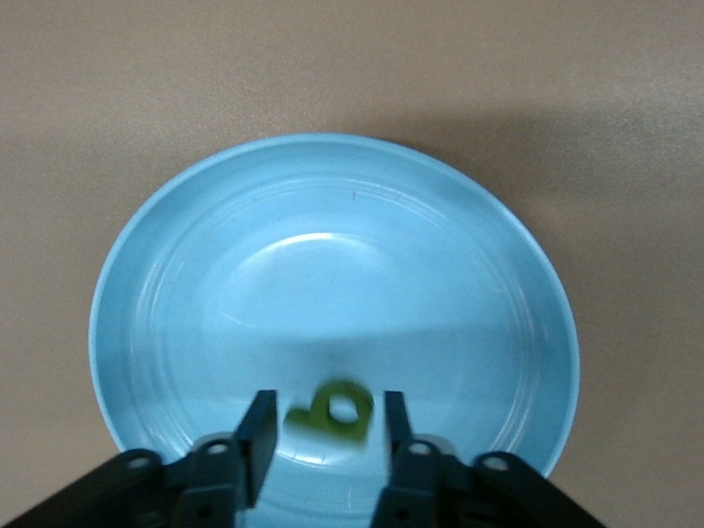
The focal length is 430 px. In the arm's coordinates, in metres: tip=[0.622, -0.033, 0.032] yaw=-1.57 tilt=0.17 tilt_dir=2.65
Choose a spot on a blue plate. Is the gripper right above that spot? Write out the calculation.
Blue plate: pixel (301, 261)
Where the gripper would land: (337, 392)
Error right in the image ≈ -0.014 m
Error up in the image ≈ 0.060 m
Image right, in the arm's axes = (cos(yaw), sin(yaw)) = (cos(-1.57), sin(-1.57)) = (0.001, -1.000)
Image up, in the arm's axes = (-sin(yaw), cos(yaw)) = (1.000, 0.001)
Move = error right · image right + error up · image up = -0.014 · (0.001, -1.000) + 0.060 · (1.000, 0.001) = (0.060, 0.014) m
New position = tip + move = (0.622, -0.033) + (0.060, 0.014) = (0.682, -0.019) m
Length of the move = √(0.060² + 0.014²) = 0.062 m
Lined up (within 0.02 m)? 0.062 ≥ 0.02, so no
